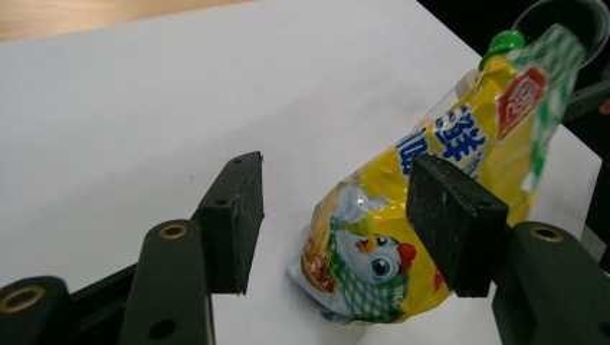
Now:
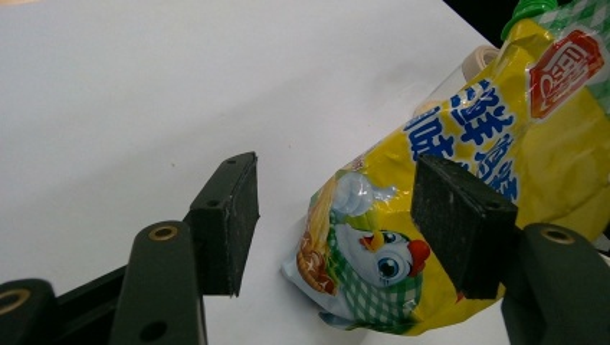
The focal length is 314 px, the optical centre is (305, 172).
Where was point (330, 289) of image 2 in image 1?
[330, 288]
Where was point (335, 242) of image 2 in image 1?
[335, 246]
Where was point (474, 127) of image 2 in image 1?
[453, 146]
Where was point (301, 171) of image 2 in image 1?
[306, 183]
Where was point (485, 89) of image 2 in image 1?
[463, 114]
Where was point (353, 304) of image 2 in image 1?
[350, 301]
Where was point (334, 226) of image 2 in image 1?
[334, 232]
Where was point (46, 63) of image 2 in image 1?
[83, 86]
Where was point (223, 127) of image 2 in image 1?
[236, 142]
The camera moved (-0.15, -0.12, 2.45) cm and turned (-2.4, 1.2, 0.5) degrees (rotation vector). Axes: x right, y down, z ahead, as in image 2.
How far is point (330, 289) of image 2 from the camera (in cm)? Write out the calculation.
Match in image 1: (330, 288)
Lens distortion: small
Corrected for the turn = (330, 288) rotated by (2.4, -1.2, -0.5) degrees = (324, 273)
Shift in y = 273 − 289 = -16 px
Pixels from centre = 273 − 172 = 101 px
Depth = (focal length × move down − pixels from centre × move ahead) ÷ shift = (314 × (-0.12) − 101 × 2.45) ÷ (-16) = (-37.68 − 247.45) ÷ (-16) = -285.13 ÷ (-16) = 17.8 cm
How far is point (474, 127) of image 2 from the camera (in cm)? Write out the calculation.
Match in image 1: (453, 146)
Lens distortion: small
Corrected for the turn = (453, 146) rotated by (2.4, -1.2, -0.5) degrees = (445, 132)
Shift in x = 445 − 474 = -29 px
Pixels from centre = 445 − 305 = 140 px
Depth = (focal length × move right − pixels from centre × move ahead) ÷ shift = (314 × (-0.15) − 140 × 2.45) ÷ (-29) = (-47.1 − 343) ÷ (-29) = -390.1 ÷ (-29) = 13.5 cm
